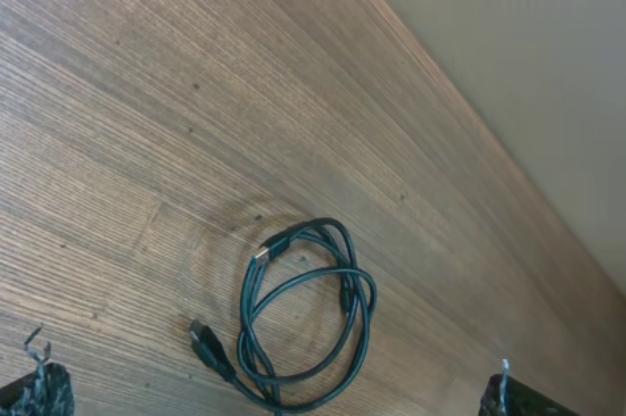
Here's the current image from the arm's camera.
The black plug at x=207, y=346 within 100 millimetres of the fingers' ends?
No.
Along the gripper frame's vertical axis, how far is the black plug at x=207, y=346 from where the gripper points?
131 millimetres down.
